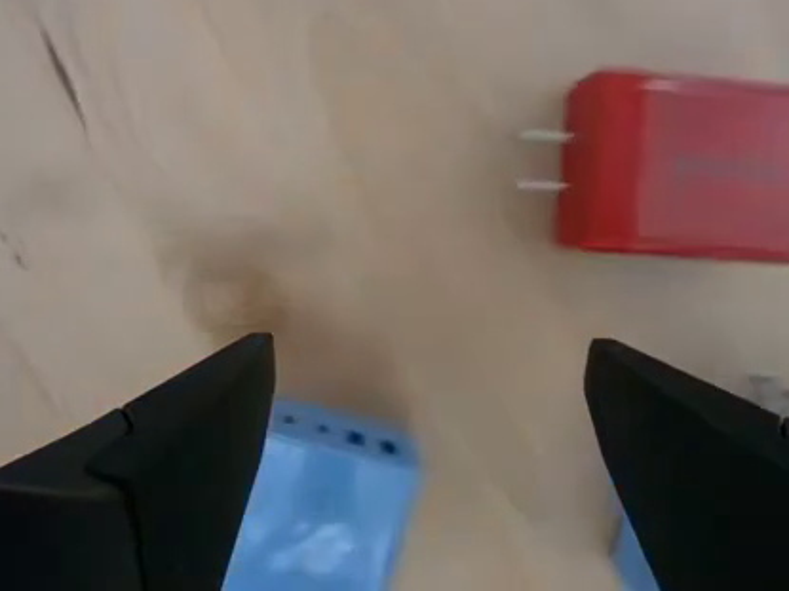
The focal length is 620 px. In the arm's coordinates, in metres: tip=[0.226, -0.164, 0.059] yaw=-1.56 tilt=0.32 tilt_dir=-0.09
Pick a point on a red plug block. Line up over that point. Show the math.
Red plug block: at (691, 166)
Going straight down, the gripper lands at: (399, 315)
Gap right in the image ≈ 0.069 m
Gap up in the image ≈ 0.040 m
Image right, in the arm's axes = (cos(yaw), sin(yaw)) = (cos(-1.56), sin(-1.56)) = (0.011, -1.000)
Image up, in the arm's axes = (-sin(yaw), cos(yaw)) = (1.000, 0.011)
Move = gap right · image right + gap up · image up = 0.069 · (0.011, -1.000) + 0.040 · (1.000, 0.011) = (0.041, -0.069) m
Goal = tip + move = (0.226, -0.164) + (0.041, -0.069) = (0.267, -0.233) m
Distance to move = √(0.041² + (-0.069)²) = 0.080 m
Lined up to begin with (within 0.02 m)? 0.080 ≥ 0.02, so no
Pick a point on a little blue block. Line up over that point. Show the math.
Little blue block: at (324, 514)
Going straight down, the gripper lands at: (399, 315)
Gap right in the image ≈ -0.021 m
Gap up in the image ≈ -0.047 m
Image right, in the arm's axes = (cos(yaw), sin(yaw)) = (cos(-1.56), sin(-1.56)) = (0.011, -1.000)
Image up, in the arm's axes = (-sin(yaw), cos(yaw)) = (1.000, 0.011)
Move = gap right · image right + gap up · image up = -0.021 · (0.011, -1.000) + (-0.047) · (1.000, 0.011) = (-0.047, 0.020) m
Goal = tip + move = (0.226, -0.164) + (-0.047, 0.020) = (0.179, -0.144) m
Distance to move = √((-0.047)² + 0.020²) = 0.051 m
Lined up to begin with (within 0.02 m)? 0.051 ≥ 0.02, so no
